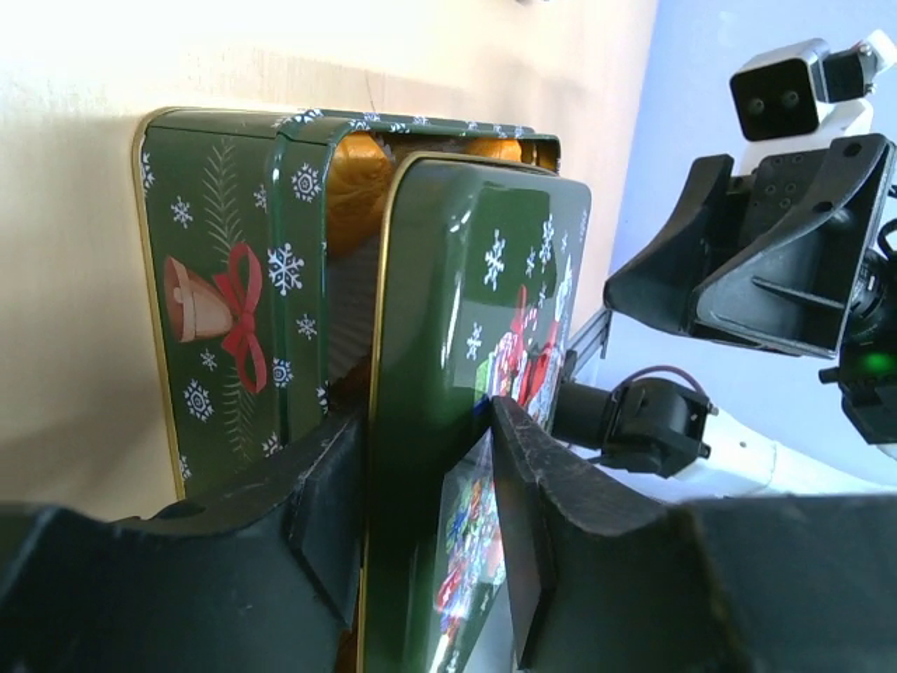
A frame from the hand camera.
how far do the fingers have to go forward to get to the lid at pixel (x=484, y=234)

1.3 centimeters

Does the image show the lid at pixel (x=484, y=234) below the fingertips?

no

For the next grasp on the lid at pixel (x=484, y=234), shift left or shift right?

right

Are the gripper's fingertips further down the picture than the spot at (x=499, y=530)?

no

